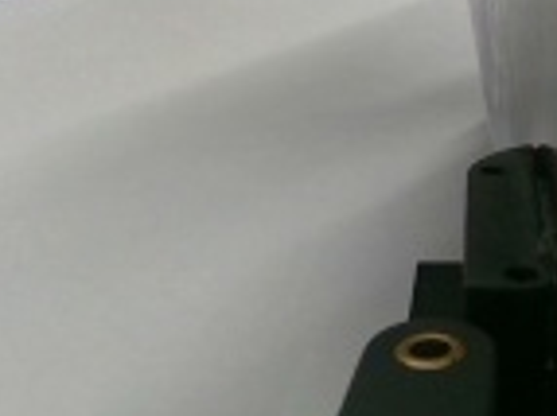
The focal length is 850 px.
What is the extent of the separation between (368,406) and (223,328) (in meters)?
0.158

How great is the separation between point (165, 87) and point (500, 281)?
0.273 meters

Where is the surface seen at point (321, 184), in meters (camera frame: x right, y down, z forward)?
(0.014, -0.007, 0.272)

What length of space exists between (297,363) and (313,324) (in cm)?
1.3

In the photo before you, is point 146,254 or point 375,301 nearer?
point 375,301

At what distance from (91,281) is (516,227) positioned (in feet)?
0.564

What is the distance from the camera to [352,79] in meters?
0.332

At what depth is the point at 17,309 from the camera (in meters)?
0.244

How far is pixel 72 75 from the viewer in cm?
36.2

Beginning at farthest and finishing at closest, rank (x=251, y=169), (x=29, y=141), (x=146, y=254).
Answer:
(x=29, y=141), (x=251, y=169), (x=146, y=254)

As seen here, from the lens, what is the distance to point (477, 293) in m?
0.084

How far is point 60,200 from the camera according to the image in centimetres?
28.6

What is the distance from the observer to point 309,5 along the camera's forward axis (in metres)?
0.402

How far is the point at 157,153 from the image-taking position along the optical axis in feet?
0.992

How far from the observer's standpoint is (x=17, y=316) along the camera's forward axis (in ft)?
0.790

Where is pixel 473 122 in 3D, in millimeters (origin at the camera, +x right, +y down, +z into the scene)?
(69, -30, 293)

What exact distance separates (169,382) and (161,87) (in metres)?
0.160

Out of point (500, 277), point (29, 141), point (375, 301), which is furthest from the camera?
point (29, 141)

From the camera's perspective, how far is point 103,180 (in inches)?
11.53

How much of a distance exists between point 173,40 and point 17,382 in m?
0.198

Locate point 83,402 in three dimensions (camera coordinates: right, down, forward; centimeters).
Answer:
(-4.2, 4.4, 21.1)
